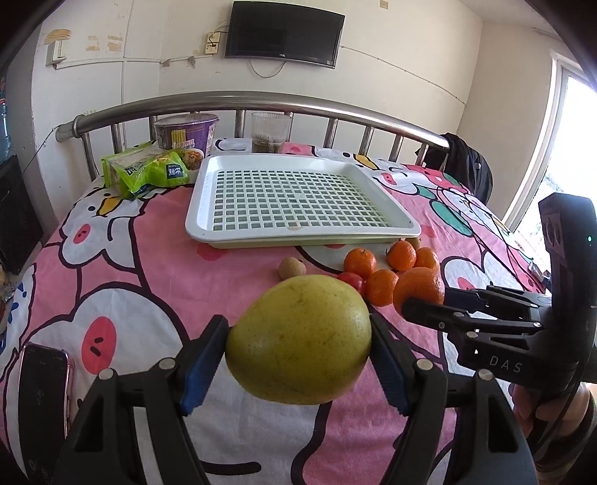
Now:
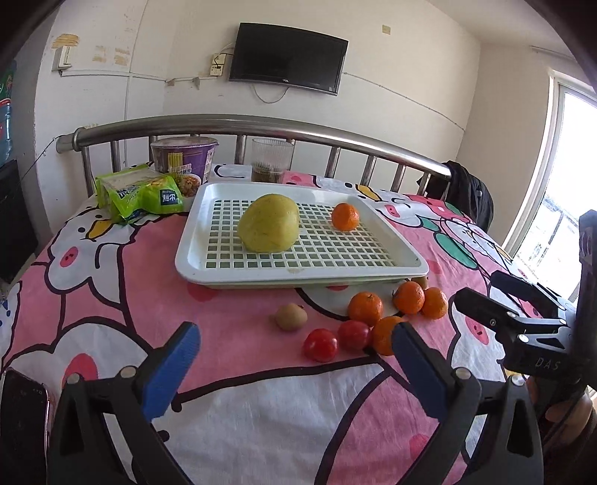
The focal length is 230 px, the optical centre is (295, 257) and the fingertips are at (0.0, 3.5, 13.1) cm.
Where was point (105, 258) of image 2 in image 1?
[117, 231]
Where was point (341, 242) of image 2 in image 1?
[338, 206]
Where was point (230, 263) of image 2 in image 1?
[235, 225]
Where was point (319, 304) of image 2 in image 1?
[317, 260]
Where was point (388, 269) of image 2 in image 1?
[382, 229]
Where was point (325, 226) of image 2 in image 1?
[323, 191]
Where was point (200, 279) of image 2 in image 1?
[209, 238]
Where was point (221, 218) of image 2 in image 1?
[224, 187]
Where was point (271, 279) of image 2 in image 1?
[273, 235]
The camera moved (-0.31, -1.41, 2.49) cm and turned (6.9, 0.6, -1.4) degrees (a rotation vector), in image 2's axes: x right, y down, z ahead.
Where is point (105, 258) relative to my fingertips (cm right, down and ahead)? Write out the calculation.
Same point in image 1: (117, 231)
Lens distortion: too large to triangulate
Estimated depth ≈ 21.6 cm
Right of the camera ≈ -23.8 cm
Down from the camera ≈ 0.1 cm
Offset = (right, down, depth) − fingertips = (-23.8, 0.1, 21.6) − (0.0, 3.5, 13.1) = (-23.8, -3.4, 8.5) cm
Between the fingers? no
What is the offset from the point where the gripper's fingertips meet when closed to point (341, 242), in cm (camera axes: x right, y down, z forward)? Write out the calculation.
Same point in image 1: (338, 206)
Lens distortion: small
Corrected for the turn = (338, 206) rotated by (-6.9, -0.6, 1.4) degrees = (336, 236)
Shift in y = 236 − 242 = -6 px, too small to triangulate
Estimated depth ≈ 33.7 cm
Right of the camera ≈ 6.9 cm
Down from the camera ≈ -2.2 cm
Offset = (right, down, depth) − fingertips = (6.9, -2.2, 33.7) − (0.0, 3.5, 13.1) = (6.9, -5.7, 20.6) cm
Between the fingers? no
